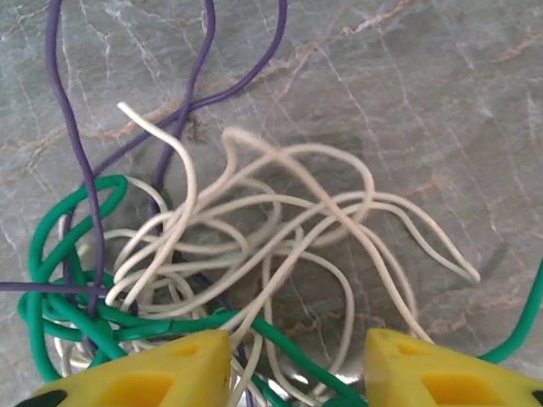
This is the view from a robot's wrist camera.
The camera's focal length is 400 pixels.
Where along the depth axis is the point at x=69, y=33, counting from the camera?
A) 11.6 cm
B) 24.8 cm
A) 11.6 cm
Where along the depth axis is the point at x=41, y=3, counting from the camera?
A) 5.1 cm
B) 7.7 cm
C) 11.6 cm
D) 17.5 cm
C) 11.6 cm
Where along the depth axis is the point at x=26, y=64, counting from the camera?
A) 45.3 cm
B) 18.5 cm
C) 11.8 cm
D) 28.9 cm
C) 11.8 cm
